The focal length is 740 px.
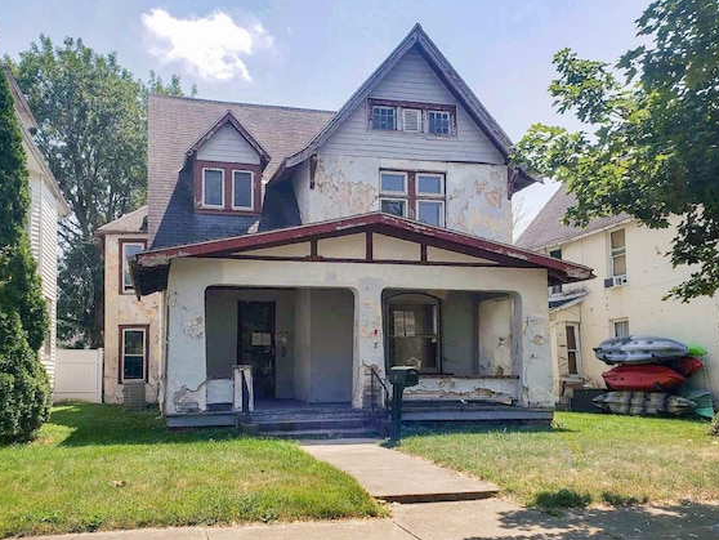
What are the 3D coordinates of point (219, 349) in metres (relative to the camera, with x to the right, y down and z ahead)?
(-3.32, 1.90, 17.68)

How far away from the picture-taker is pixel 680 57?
663cm

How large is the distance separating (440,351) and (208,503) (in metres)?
10.9

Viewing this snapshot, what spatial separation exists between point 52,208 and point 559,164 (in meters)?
18.4

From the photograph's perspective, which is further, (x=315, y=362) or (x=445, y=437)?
(x=315, y=362)

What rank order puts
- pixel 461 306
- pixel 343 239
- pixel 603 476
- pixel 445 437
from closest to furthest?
pixel 603 476, pixel 445 437, pixel 343 239, pixel 461 306

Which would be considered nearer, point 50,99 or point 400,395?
point 400,395

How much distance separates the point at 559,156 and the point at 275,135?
40.0 ft

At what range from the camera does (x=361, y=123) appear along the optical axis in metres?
17.4

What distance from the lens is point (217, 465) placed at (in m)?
9.02

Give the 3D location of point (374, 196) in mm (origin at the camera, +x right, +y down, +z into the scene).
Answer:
(345, -1706, 17236)

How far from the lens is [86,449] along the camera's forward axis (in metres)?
10.8

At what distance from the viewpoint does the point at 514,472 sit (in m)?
9.20

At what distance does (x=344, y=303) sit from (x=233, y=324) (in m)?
3.00

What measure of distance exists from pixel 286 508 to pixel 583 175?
501 centimetres

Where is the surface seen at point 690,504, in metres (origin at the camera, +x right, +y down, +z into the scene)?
(3.58, 2.54, 8.05)

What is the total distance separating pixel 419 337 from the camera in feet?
57.3

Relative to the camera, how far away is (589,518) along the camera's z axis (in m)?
7.37

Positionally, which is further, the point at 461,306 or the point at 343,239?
the point at 461,306

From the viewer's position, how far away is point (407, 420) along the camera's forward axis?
1390cm

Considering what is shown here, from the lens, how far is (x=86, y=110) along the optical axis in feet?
124

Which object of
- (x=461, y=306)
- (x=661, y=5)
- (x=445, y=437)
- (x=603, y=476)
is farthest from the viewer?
(x=461, y=306)

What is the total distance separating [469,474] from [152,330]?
1834cm
